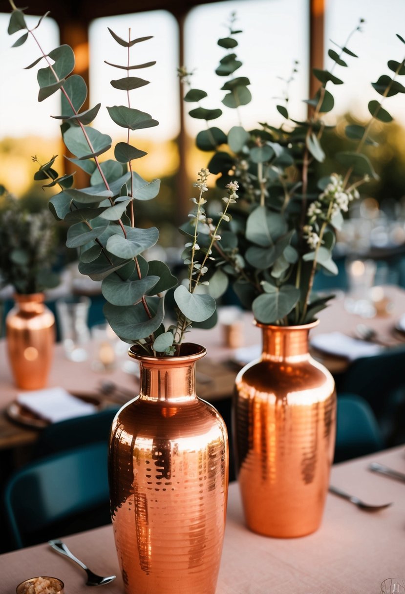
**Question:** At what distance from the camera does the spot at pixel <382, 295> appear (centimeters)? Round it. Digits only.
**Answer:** 276

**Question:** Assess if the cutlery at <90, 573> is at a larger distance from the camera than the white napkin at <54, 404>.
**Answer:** no

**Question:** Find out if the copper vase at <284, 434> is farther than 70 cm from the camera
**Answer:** yes

